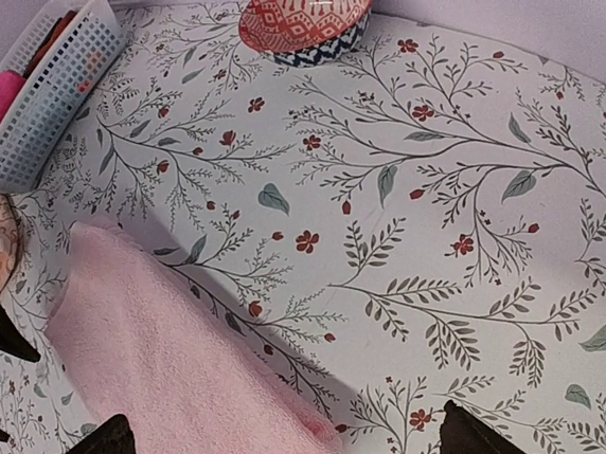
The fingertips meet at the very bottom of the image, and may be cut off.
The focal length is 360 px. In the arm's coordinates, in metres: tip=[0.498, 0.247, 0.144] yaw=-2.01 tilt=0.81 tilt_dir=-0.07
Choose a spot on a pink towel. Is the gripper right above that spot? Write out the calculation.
Pink towel: pixel (226, 438)
Spot straight below the gripper: (364, 391)
Offset right in the picture ≈ -0.092 m
Offset up in the picture ≈ -0.032 m
Picture right, in the arm's axes = (cos(yaw), sin(yaw)) = (cos(-2.01), sin(-2.01)) = (-0.425, -0.905)
Picture up, in the arm's axes = (-sin(yaw), cos(yaw)) = (0.905, -0.425)
Move = offset right × picture right + offset up × picture up = -0.092 × (-0.425, -0.905) + (-0.032) × (0.905, -0.425) = (0.010, 0.097) m
Target = tip + move = (0.498, 0.247) + (0.010, 0.097) = (0.508, 0.344) m
Length of the move = √(0.010² + 0.097²) = 0.098 m
Lined up (within 0.02 m)? 0.098 ≥ 0.02, so no
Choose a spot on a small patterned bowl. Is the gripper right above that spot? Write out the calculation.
Small patterned bowl: pixel (275, 26)
Spot straight below the gripper: (364, 391)
Offset right in the picture ≈ -0.042 m
Offset up in the picture ≈ 0.308 m
Picture right, in the arm's axes = (cos(yaw), sin(yaw)) = (cos(-2.01), sin(-2.01)) = (-0.425, -0.905)
Picture up, in the arm's axes = (-sin(yaw), cos(yaw)) = (0.905, -0.425)
Move = offset right × picture right + offset up × picture up = -0.042 × (-0.425, -0.905) + 0.308 × (0.905, -0.425) = (0.297, -0.093) m
Target = tip + move = (0.498, 0.247) + (0.297, -0.093) = (0.795, 0.154) m
Length of the move = √(0.297² + (-0.093)²) = 0.311 m
Lined up (within 0.02 m)? 0.311 ≥ 0.02, so no
